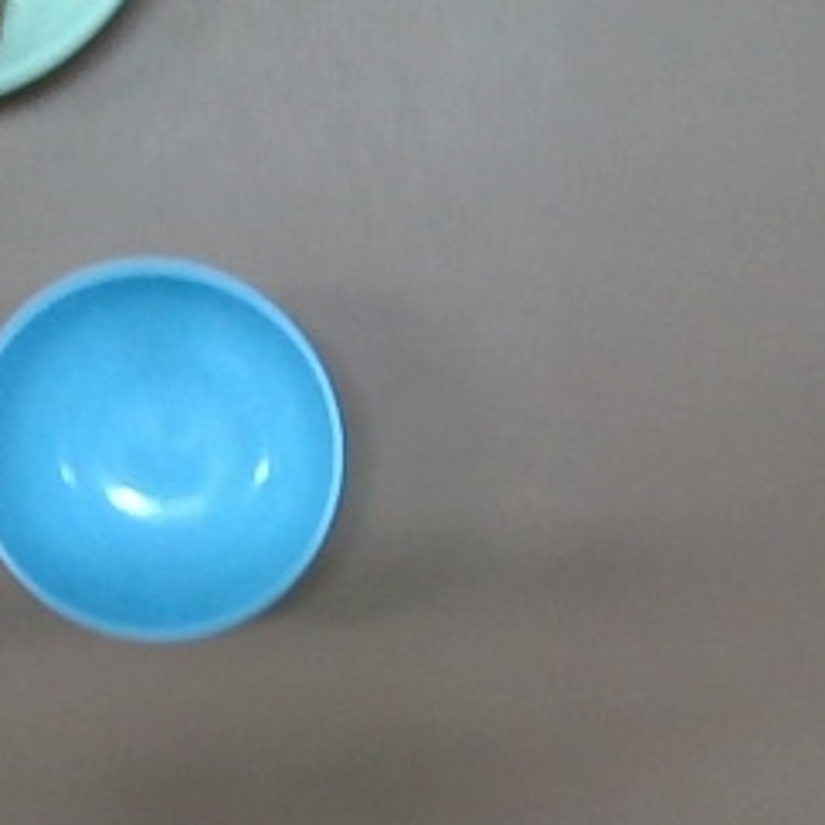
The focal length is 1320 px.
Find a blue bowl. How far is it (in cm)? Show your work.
Position in the image: (151, 446)
Opposite edges: (152, 259), (152, 639)
Size in pixels = 639 − 259 = 380 px
True size ≈ 13.5 cm
Depth = focal length × true size ÷ size in pixels = 1320 × 13.5 ÷ 380 = 46.9 cm
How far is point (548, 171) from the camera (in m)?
0.50
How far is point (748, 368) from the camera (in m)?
0.52
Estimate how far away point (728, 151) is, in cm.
49.6
